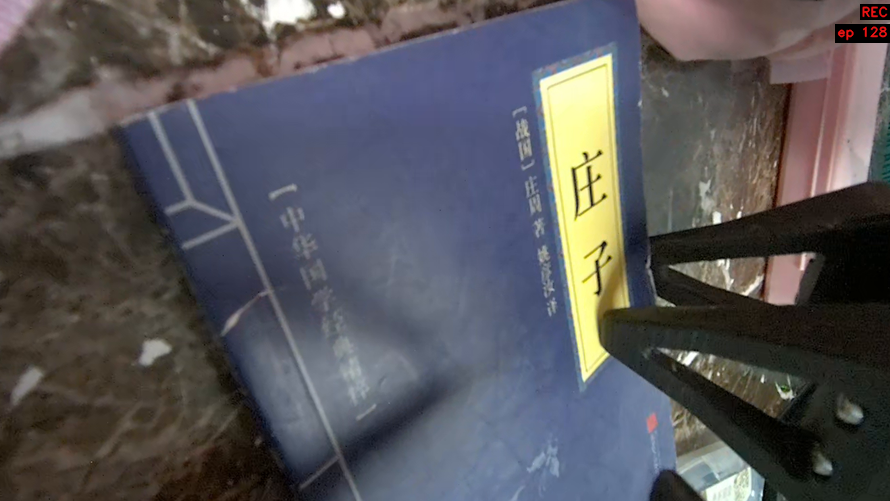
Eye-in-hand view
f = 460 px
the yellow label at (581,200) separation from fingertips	3.2 inches.
